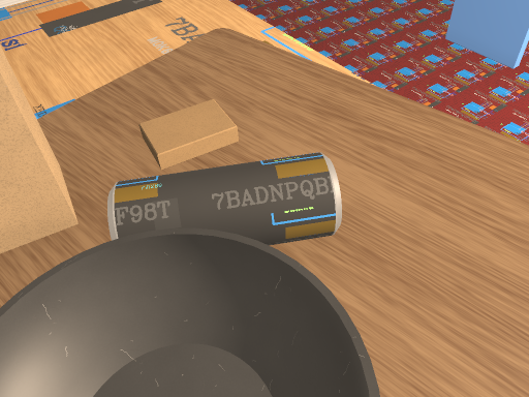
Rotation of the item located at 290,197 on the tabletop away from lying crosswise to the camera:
9°
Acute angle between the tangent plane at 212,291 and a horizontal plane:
50°
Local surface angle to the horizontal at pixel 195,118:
0°
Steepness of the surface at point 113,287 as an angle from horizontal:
60°
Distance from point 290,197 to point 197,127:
135 mm
